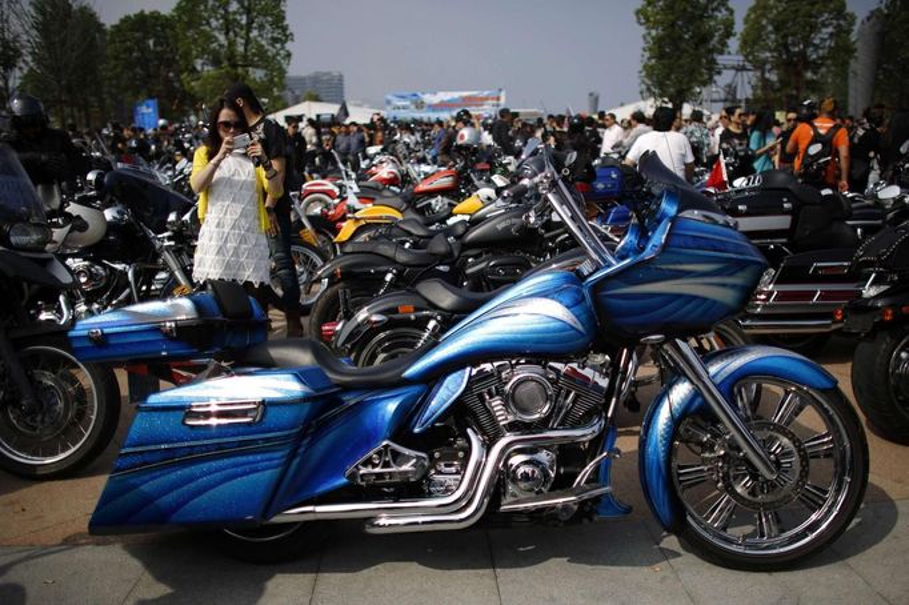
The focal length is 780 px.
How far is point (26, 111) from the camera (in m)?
6.57
